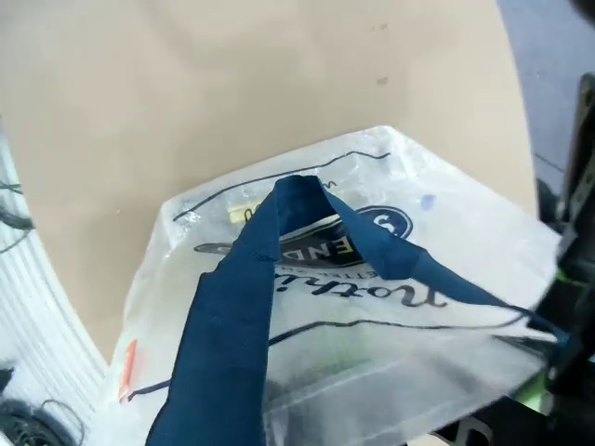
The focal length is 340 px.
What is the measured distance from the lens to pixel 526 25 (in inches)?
52.99

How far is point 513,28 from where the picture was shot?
1334 mm

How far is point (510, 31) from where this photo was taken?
133.6 centimetres
